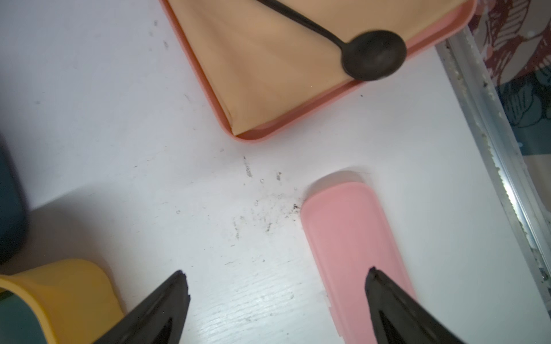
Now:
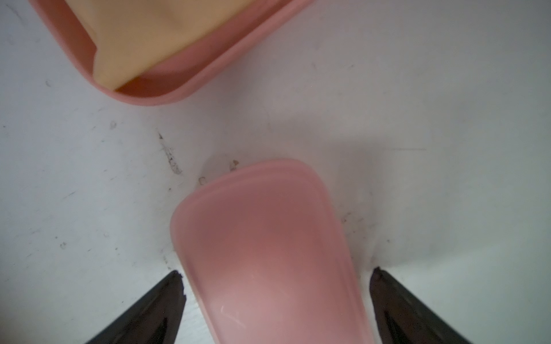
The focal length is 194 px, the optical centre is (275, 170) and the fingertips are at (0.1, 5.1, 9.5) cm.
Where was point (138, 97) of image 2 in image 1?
[244, 139]
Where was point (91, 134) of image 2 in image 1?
[209, 153]
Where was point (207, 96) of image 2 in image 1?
[272, 141]
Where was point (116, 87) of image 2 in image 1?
[237, 134]
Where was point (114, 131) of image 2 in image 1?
[222, 153]
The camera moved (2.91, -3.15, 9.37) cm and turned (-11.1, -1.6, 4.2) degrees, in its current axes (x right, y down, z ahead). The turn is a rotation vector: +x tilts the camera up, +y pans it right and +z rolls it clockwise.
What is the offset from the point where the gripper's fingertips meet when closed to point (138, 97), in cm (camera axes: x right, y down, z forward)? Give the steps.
Match in image 1: (244, 139)
Lens distortion: small
Corrected for the turn = (244, 139) rotated by (11.1, 1.6, -4.2) degrees = (244, 101)
Shift in x = 244 − 138 = 106 px
Pixels from centre = 244 − 275 = -31 px
Depth = (focal length × move right − pixels from centre × move ahead) ÷ shift = (194 × 2.91 − (-31) × 9.37) ÷ 106 = (564.54 − (-290.47)) ÷ 106 = 855.01 ÷ 106 = 8.1 cm
Right of the camera = (x − centre x) × depth ÷ focal length = (138 − 275) × 8.1 ÷ 194 = -5.7 cm
Down from the camera = (y − centre y) × depth ÷ focal length = (97 − 170) × 8.1 ÷ 194 = -3.0 cm
Offset = (right, down, depth) − fingertips = (-5.7, -3.0, 8.1) − (0.1, 5.1, 9.5) = (-5.8, -8.1, -1.4) cm
Between the fingers? no
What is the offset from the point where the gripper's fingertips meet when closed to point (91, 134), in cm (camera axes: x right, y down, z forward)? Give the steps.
Match in image 1: (209, 153)
Lens distortion: small
Corrected for the turn = (209, 153) rotated by (11.1, 1.6, -4.2) degrees = (210, 119)
Shift in x = 210 − 91 = 119 px
Pixels from centre = 210 − 275 = -65 px
Depth = (focal length × move right − pixels from centre × move ahead) ÷ shift = (194 × 2.91 − (-65) × 9.37) ÷ 119 = (564.54 − (-609.05)) ÷ 119 = 1173.59 ÷ 119 = 9.9 cm
Right of the camera = (x − centre x) × depth ÷ focal length = (91 − 275) × 9.9 ÷ 194 = -9.4 cm
Down from the camera = (y − centre y) × depth ÷ focal length = (134 − 170) × 9.9 ÷ 194 = -1.8 cm
Offset = (right, down, depth) − fingertips = (-9.4, -1.8, 9.9) − (0.1, 5.1, 9.5) = (-9.5, -6.9, 0.4) cm
Between the fingers? no
